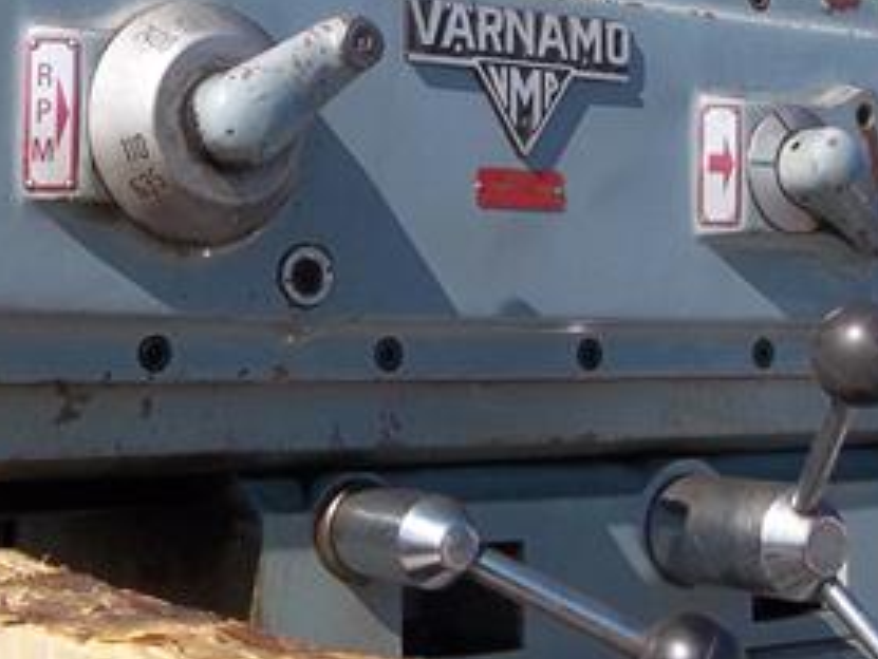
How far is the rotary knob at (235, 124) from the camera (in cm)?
78.0
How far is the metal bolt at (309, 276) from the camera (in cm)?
84.2
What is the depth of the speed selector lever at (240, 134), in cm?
78.0
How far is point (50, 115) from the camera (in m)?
0.767
